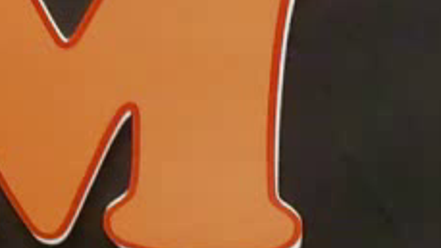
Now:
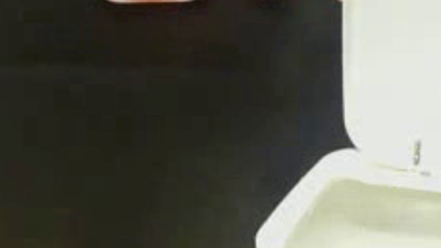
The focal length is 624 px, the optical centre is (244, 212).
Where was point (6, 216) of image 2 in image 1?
out of view
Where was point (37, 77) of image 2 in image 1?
out of view
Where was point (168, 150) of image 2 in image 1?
out of view
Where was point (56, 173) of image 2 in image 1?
out of view
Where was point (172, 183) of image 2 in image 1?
out of view
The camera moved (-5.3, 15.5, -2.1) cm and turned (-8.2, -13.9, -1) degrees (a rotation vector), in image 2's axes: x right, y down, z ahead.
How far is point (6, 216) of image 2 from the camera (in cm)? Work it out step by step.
Same point in image 1: out of view, so can't triangulate
Estimated depth ~ 70.2 cm
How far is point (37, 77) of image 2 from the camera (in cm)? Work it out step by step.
Same point in image 1: out of view, so can't triangulate
Estimated depth ~ 58.4 cm
